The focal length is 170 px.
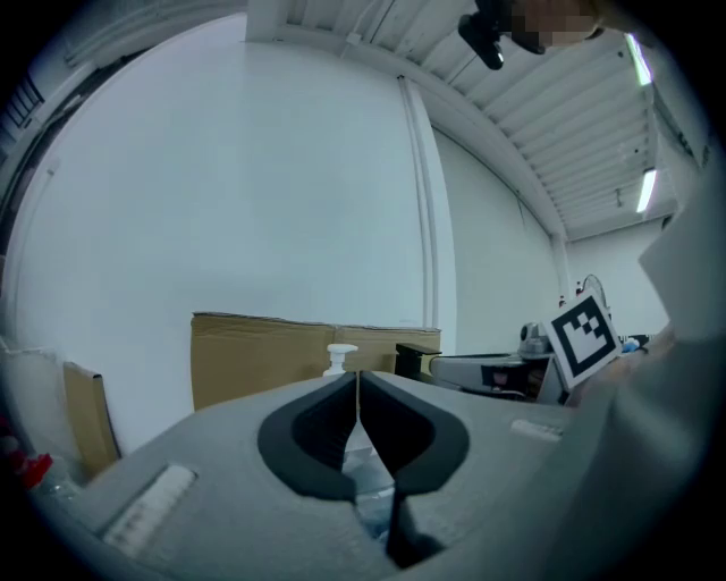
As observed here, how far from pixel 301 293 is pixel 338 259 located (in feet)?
0.406

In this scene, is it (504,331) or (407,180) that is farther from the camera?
(504,331)

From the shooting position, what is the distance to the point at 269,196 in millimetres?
375

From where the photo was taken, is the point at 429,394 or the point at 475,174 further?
the point at 475,174

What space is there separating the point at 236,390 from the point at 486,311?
1.230 m

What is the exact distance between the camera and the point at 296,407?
0.204 feet

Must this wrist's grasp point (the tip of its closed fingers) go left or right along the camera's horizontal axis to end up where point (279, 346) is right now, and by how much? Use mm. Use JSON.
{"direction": "left", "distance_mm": 172}

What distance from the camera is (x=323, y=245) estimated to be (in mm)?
410

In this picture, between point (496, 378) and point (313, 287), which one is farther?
point (313, 287)

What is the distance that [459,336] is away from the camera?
811 mm

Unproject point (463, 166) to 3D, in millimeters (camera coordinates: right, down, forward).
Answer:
(844, -1009, 1110)

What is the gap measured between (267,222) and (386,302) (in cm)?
36.0

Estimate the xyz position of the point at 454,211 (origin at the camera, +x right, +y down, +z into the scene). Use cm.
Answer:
(58.1, -48.0, 93.7)

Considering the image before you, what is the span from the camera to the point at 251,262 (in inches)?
13.49

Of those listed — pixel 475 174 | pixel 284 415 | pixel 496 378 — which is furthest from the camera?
pixel 475 174

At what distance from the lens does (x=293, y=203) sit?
1.299 feet

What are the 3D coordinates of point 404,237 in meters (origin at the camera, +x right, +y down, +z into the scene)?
(0.135, -0.158, 0.509)

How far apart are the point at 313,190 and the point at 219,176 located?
10.41 inches

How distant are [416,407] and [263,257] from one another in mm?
399

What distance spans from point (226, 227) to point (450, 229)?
0.686m

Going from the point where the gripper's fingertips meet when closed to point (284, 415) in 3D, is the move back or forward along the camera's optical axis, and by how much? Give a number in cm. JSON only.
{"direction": "back", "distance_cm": 5.4}

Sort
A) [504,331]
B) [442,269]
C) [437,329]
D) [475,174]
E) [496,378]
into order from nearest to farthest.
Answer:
[496,378], [437,329], [442,269], [504,331], [475,174]

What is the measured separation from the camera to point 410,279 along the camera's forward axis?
0.492 m

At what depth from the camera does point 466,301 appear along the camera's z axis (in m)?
0.866

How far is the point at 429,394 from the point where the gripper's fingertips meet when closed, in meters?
0.045

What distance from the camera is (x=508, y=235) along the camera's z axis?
4.043ft

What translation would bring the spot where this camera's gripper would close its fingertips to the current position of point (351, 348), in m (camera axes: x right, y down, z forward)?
(-0.025, 0.051, 0.176)
